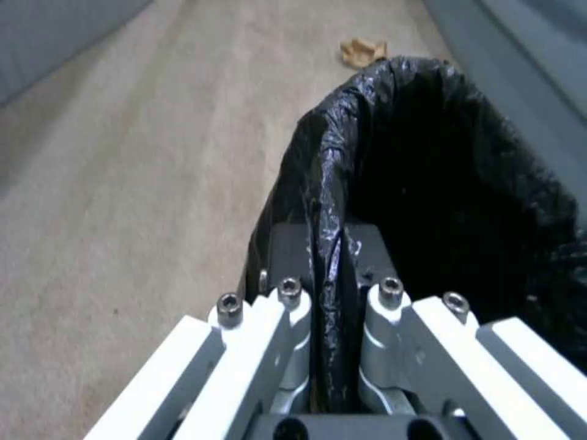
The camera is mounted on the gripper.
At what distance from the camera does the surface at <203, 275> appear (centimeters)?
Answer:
Approx. 50.2 centimeters
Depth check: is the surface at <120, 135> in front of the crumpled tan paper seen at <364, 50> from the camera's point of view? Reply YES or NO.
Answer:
YES
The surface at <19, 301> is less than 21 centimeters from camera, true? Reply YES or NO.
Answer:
NO
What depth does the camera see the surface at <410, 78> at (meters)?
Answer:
Approx. 0.173 meters
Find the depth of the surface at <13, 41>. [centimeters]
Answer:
Approx. 59.3 centimeters
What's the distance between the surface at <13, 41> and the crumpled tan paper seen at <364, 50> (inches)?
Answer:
Approx. 36.0 inches
